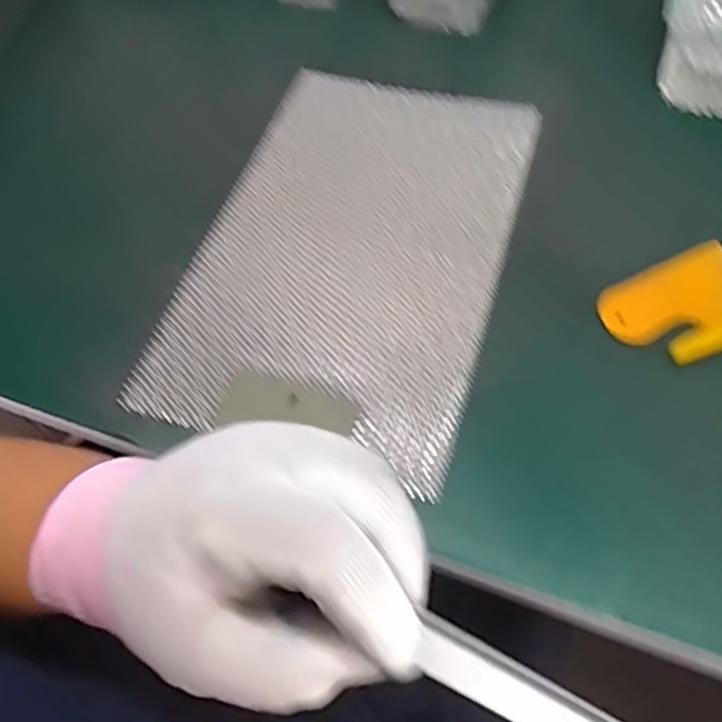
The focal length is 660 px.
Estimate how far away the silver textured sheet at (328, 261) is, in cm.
47.7
